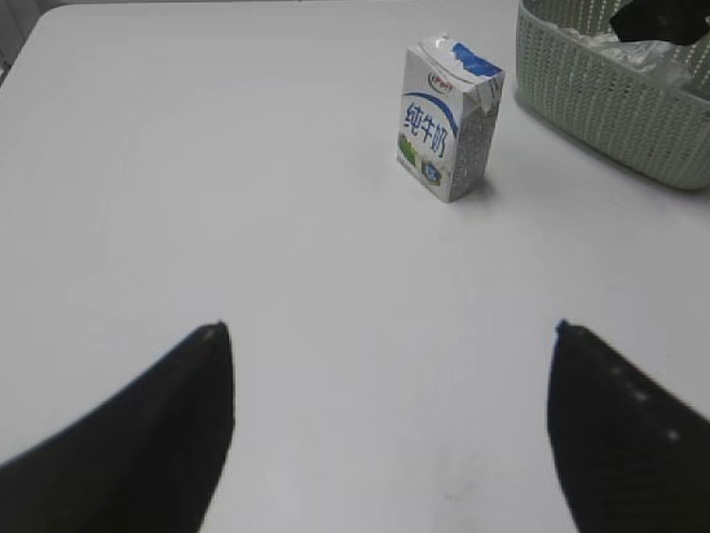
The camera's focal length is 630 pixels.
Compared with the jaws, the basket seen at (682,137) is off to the right.
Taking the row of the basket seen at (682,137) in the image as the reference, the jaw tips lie below it.
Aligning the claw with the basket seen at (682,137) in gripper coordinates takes 21 cm to the right and 4 cm down.
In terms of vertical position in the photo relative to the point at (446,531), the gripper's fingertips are further up.
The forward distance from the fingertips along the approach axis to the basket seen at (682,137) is 35 cm.
